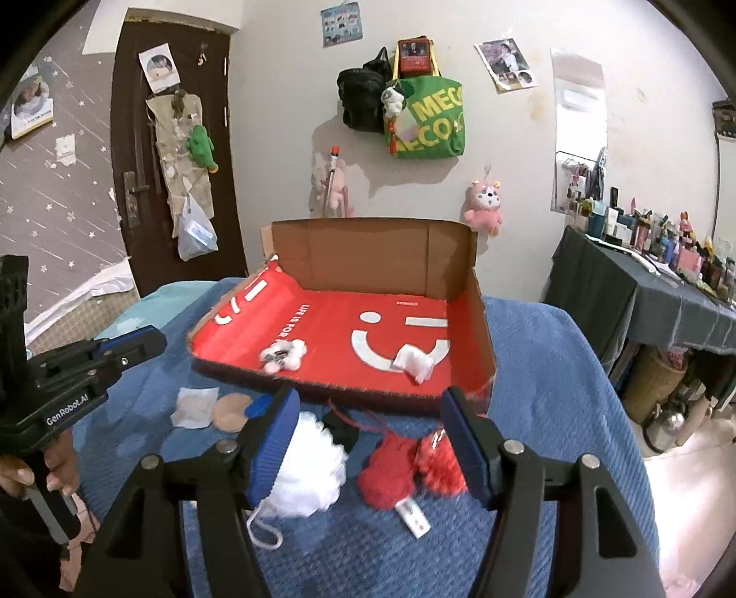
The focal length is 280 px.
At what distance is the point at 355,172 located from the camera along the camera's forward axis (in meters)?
1.24

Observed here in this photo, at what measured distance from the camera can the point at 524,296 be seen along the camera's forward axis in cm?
132.3

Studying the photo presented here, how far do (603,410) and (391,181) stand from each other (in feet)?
4.12

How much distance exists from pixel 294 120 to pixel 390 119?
0.57m

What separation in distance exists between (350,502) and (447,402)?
162 millimetres

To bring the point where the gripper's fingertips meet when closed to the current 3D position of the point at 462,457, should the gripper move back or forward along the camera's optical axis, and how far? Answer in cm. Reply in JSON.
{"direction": "back", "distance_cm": 4.7}

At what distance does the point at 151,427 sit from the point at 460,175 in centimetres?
135.4

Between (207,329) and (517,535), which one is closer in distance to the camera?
(517,535)

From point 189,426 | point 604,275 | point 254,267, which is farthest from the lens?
point 254,267

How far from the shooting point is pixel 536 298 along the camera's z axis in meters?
1.31

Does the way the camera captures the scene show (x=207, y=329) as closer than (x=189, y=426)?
No

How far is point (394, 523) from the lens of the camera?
18.1cm

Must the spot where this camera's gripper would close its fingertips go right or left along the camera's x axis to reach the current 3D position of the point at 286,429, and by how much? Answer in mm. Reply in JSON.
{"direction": "left", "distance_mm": 32}

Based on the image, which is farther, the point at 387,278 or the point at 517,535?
the point at 387,278

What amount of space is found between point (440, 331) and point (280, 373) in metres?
0.23

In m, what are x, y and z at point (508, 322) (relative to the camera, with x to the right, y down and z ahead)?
(0.227, 0.005, 0.420)

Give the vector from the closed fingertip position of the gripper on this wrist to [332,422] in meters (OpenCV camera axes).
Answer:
(-0.034, 0.057, 0.113)

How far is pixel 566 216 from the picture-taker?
1042 mm

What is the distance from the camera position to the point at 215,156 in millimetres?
1216

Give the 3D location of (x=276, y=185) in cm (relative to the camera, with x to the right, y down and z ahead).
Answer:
(-51.3, -74.3, 138.3)

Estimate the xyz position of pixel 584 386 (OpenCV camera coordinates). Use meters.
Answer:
(0.280, 0.086, 0.279)

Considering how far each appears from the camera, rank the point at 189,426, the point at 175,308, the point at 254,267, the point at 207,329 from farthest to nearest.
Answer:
the point at 254,267 > the point at 175,308 > the point at 207,329 > the point at 189,426

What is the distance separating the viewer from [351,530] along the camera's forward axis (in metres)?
0.18

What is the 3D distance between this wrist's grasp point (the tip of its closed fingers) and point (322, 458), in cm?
8.8

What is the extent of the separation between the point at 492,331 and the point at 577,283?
2.860ft

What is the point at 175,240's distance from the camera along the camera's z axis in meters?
1.12

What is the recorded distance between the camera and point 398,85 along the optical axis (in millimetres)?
836
